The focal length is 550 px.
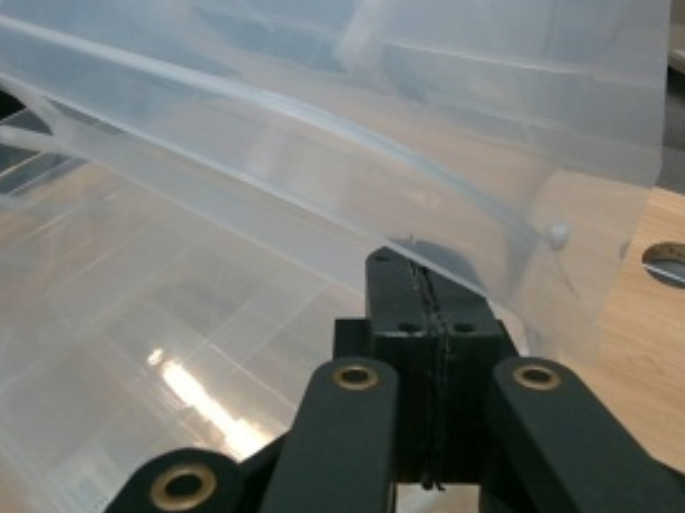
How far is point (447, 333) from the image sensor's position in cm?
8.2

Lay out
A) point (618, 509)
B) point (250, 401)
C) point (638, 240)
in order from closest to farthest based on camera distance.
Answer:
point (618, 509), point (250, 401), point (638, 240)

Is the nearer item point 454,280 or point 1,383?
point 454,280

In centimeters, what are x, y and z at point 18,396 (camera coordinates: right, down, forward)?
(-21.7, 9.4, 37.6)

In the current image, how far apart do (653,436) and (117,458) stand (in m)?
0.309

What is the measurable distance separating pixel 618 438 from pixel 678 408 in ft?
0.986

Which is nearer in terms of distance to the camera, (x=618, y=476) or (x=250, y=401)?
(x=618, y=476)

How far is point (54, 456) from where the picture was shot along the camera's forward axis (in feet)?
1.116

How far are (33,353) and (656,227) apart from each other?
1.556 ft

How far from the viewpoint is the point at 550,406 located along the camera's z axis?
0.066 m

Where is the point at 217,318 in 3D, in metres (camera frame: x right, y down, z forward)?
(-0.087, 0.043, 0.389)

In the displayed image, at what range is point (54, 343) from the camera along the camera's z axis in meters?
0.403

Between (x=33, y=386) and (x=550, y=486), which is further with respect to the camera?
(x=33, y=386)

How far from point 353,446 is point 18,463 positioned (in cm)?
35.8

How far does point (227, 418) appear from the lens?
0.334 m

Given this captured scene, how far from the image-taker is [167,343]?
0.382 m

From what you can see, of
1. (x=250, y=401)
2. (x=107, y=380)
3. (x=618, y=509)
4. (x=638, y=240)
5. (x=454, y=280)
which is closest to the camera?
(x=618, y=509)

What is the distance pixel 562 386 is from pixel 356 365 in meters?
0.028

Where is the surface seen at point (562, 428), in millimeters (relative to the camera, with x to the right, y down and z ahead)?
(26, 20, 62)

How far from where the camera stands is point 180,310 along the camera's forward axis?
401 mm

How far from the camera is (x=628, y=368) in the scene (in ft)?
1.077

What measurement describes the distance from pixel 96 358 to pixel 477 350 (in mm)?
363

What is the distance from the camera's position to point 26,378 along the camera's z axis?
0.386 metres
